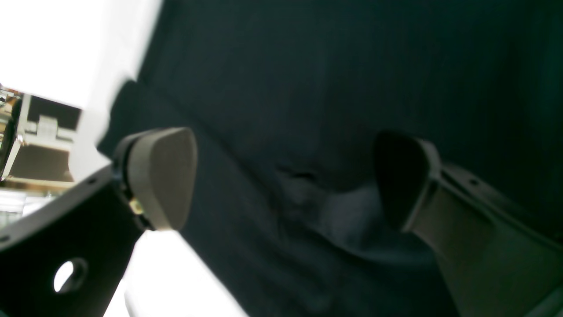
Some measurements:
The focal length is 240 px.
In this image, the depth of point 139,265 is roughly 35.1 centimetres.
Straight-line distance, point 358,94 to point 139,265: 37.6 centimetres.
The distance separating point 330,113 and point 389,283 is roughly 13.4 centimetres.
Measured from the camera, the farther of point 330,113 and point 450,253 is point 330,113.
